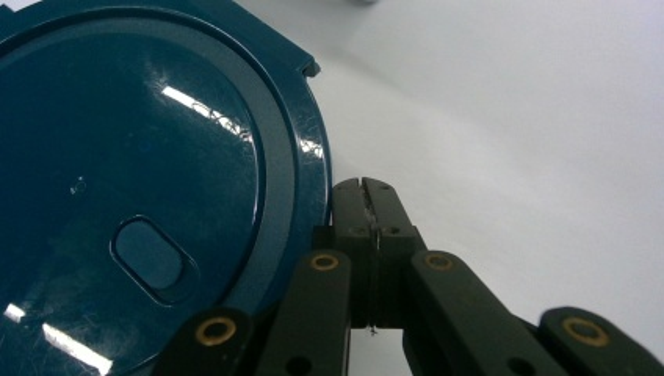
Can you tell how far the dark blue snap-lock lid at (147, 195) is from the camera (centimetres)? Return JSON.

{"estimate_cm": 13.3}

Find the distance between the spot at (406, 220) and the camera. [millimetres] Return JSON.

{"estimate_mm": 87}

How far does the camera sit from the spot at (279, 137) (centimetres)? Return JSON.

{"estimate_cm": 13.7}

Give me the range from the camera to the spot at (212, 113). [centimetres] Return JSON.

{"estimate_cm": 14.3}

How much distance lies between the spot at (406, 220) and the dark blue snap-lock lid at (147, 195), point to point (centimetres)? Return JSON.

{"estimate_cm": 10.2}

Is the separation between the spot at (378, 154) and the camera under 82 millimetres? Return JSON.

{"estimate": false}

